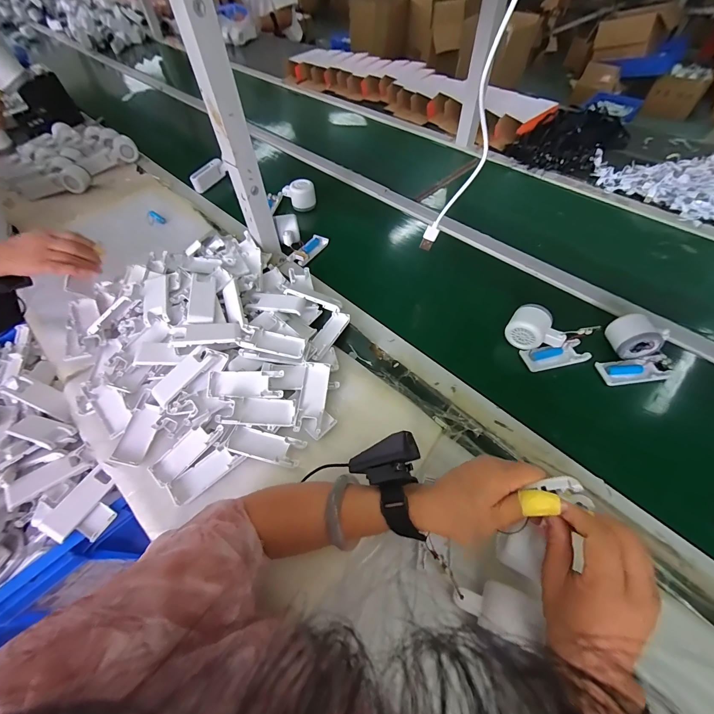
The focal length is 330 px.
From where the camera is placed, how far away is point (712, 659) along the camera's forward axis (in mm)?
318

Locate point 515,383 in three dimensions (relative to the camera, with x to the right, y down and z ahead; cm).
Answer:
(27.1, 4.7, 56.9)

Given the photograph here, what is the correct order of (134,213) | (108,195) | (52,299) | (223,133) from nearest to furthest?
(223,133) → (52,299) → (134,213) → (108,195)

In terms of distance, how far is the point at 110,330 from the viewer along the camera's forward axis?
0.559 m

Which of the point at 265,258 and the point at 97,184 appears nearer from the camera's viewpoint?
the point at 265,258

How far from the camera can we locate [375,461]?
0.328m

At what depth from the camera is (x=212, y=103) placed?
0.489 m

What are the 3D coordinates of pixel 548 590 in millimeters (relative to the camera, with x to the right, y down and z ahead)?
(152, 186, 261)

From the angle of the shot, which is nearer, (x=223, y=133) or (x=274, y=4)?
(x=223, y=133)

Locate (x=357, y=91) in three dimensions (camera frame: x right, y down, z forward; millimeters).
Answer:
(-1, -971, 1226)

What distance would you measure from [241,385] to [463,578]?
366 millimetres

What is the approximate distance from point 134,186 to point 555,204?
1.047 m

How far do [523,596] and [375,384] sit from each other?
11.59 inches

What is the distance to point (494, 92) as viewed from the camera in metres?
0.981

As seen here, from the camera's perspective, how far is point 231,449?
0.443 m

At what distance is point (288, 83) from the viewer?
1.305 meters

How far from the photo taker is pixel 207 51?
1.463 ft

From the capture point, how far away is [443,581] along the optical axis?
1.167 ft

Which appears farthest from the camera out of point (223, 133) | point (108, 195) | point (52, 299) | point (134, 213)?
point (108, 195)

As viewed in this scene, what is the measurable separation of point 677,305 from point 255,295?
0.789 meters

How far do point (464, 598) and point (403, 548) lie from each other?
0.076m

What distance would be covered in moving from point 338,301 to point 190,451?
0.339 meters

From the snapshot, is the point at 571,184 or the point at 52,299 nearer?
the point at 52,299
